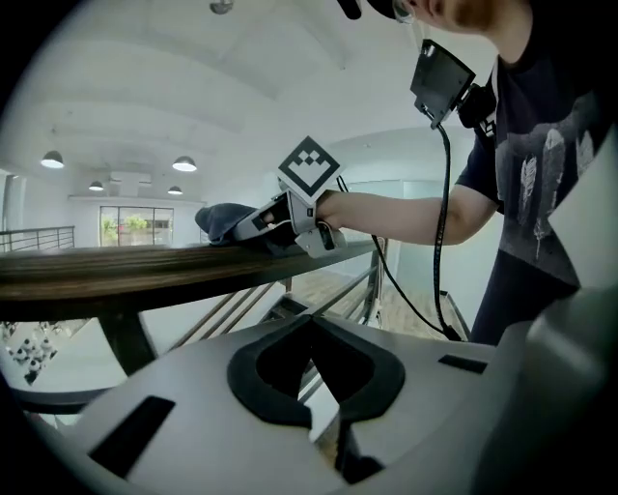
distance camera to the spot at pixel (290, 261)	29.5cm.
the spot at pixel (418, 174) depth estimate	241.1cm.
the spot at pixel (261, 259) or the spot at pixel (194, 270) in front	The spot at pixel (194, 270).
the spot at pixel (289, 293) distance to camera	228.3cm.
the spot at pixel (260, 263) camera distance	23.6cm.
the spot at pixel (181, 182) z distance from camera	436.1cm.
